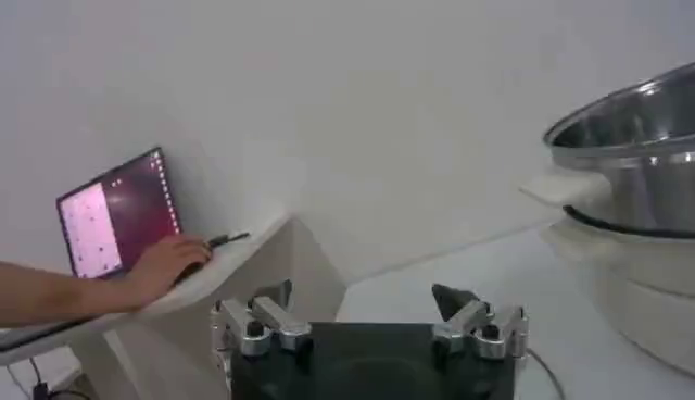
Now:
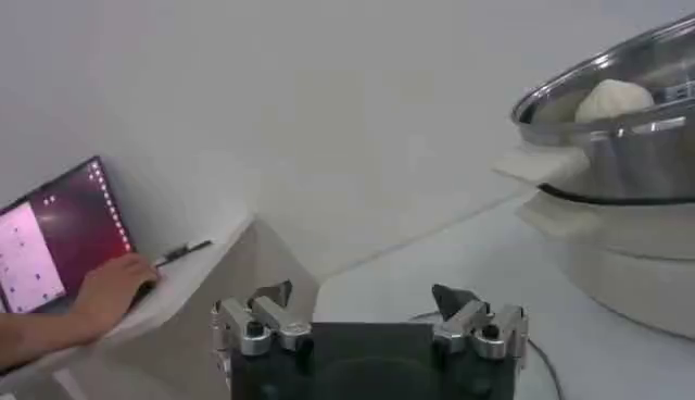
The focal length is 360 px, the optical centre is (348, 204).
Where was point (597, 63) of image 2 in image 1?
[642, 90]
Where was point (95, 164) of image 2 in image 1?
[156, 154]
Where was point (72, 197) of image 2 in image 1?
[135, 181]
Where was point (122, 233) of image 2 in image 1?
[173, 217]
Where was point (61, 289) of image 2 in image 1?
[118, 262]
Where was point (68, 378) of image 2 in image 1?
[116, 340]
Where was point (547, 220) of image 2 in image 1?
[568, 243]
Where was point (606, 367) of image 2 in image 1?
out of view
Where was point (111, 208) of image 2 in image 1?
[166, 194]
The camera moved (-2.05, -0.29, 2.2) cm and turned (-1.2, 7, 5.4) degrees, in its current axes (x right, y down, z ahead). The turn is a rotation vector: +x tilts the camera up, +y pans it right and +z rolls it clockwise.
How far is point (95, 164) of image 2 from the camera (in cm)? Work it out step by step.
Same point in image 1: (156, 154)
Lens distortion: small
With the camera's turn undone = (156, 154) rotated by (1.2, -7, -5.4) degrees = (90, 164)
Disparity in x = 90 − 95 = -5 px, too small to triangulate
Depth ≈ 69.5 cm
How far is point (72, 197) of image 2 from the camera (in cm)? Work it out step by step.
Same point in image 1: (135, 181)
Lens distortion: small
With the camera's turn undone = (135, 181) rotated by (1.2, -7, -5.4) degrees = (69, 195)
Disparity in x = 69 − 72 = -3 px, too small to triangulate
Depth ≈ 71.0 cm
